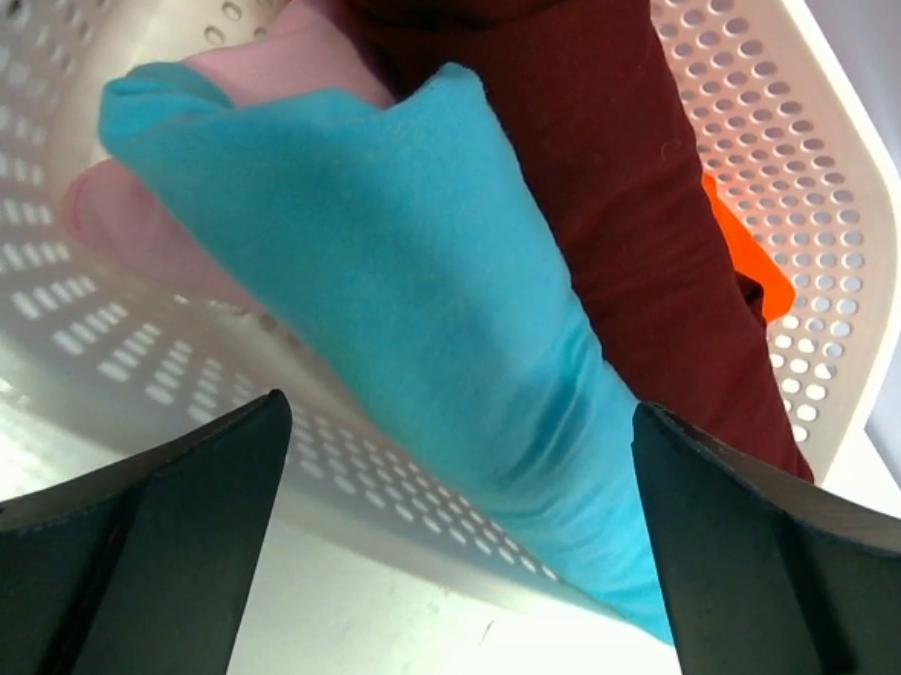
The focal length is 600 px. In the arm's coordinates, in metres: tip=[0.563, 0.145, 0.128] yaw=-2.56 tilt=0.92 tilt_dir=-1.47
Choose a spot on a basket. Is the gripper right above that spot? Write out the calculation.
Basket: at (113, 364)
Spot straight below the gripper: (448, 408)
Gap right in the picture ≈ -0.074 m
Gap up in the picture ≈ 0.011 m
Picture right, in the arm's axes = (cos(yaw), sin(yaw)) = (cos(-2.56), sin(-2.56)) = (-0.836, -0.549)
Picture up, in the arm's axes = (-sin(yaw), cos(yaw)) = (0.549, -0.836)
Move = gap right · picture right + gap up · picture up = -0.074 · (-0.836, -0.549) + 0.011 · (0.549, -0.836) = (0.068, 0.031) m
Goal = tip + move = (0.563, 0.145) + (0.068, 0.031) = (0.631, 0.176) m
Length of the move = √(0.068² + 0.031²) = 0.075 m
Lined up (within 0.02 m)? 0.075 ≥ 0.02, so no
